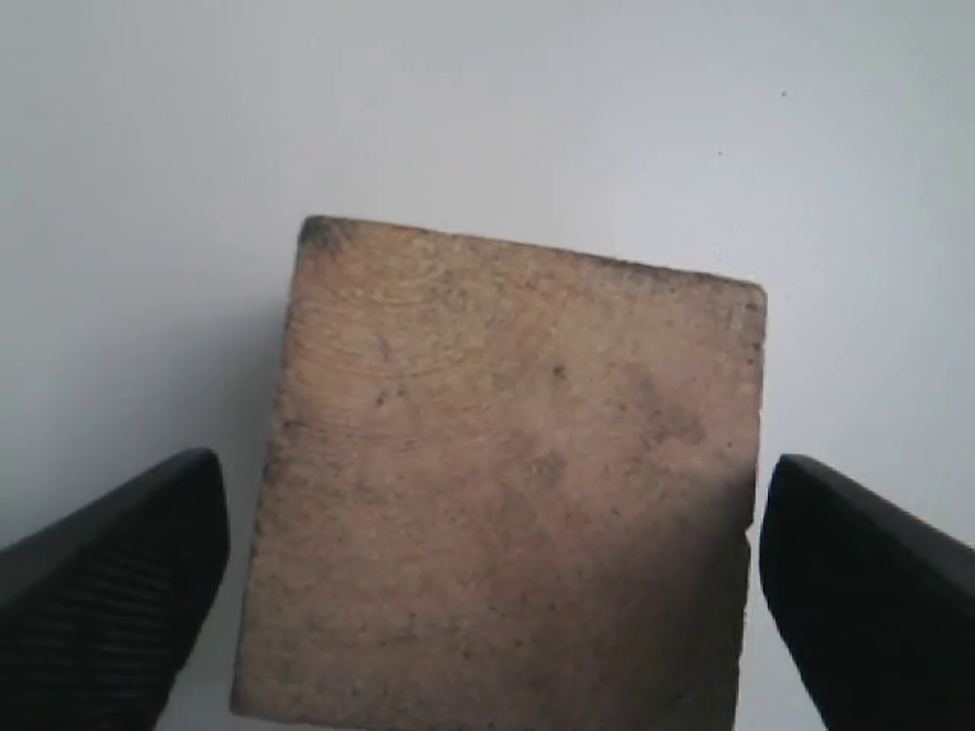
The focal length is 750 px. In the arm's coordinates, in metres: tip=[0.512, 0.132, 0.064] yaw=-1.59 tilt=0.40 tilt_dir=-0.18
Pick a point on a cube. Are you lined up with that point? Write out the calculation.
Cube: at (511, 480)
Spot straight below the gripper: (496, 545)
Offset right in the image: about 0.000 m
Offset up in the image: about 0.013 m
Image right, in the arm's axes = (cos(yaw), sin(yaw)) = (cos(-1.59), sin(-1.59)) = (-0.019, -1.000)
Image up, in the arm's axes = (-sin(yaw), cos(yaw)) = (1.000, -0.019)
Move = offset right * image right + offset up * image up = 0.000 * (-0.019, -1.000) + 0.013 * (1.000, -0.019) = (0.013, 0.000) m
Target = tip + move = (0.512, 0.132) + (0.013, 0.000) = (0.525, 0.132) m
Length of the move = sqrt(0.013^2 + 0.000^2) = 0.013 m
Lined up (within 0.02 m)? 0.013 < 0.02, so yes
